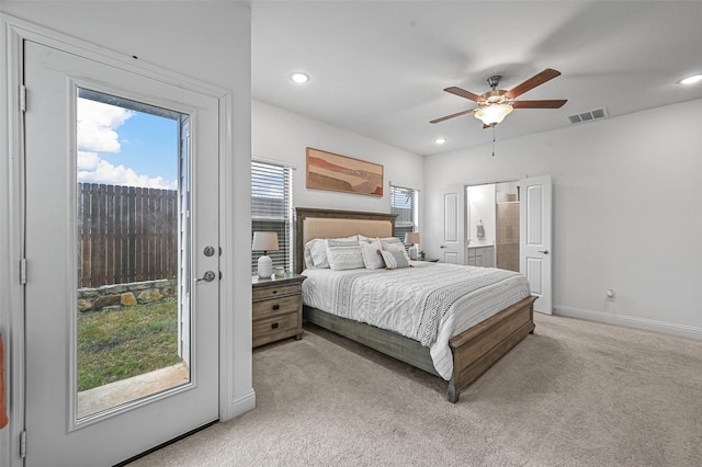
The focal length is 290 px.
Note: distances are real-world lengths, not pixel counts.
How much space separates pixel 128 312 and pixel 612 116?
5701 mm

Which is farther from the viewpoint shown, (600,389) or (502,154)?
(502,154)

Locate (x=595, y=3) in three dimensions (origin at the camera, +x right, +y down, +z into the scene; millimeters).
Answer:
(1672, -1574, 1975)

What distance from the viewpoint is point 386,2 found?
200 cm

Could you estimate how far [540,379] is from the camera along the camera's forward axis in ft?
7.85

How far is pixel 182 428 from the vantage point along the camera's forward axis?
171 centimetres

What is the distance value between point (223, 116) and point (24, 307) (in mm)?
1372

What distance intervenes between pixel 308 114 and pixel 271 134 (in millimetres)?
653

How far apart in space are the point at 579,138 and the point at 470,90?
7.41 feet

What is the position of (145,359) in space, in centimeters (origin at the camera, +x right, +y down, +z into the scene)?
(-117, 71, 164)

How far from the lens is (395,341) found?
2562 millimetres

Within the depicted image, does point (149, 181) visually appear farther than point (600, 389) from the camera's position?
No

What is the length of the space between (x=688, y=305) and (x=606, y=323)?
0.83 m

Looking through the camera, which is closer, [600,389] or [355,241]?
[600,389]

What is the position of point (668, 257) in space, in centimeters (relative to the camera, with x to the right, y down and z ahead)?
(397, 29, 360)

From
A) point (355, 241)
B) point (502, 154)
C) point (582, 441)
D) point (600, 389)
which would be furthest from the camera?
point (502, 154)

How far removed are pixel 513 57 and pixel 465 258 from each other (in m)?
3.59

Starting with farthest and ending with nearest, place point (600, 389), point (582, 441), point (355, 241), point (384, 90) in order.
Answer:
point (355, 241) → point (384, 90) → point (600, 389) → point (582, 441)

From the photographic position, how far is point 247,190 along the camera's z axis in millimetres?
1964

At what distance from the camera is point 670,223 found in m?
3.60

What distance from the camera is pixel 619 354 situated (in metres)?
2.91

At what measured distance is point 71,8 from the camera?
4.50ft

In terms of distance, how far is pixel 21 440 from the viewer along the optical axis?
127 centimetres
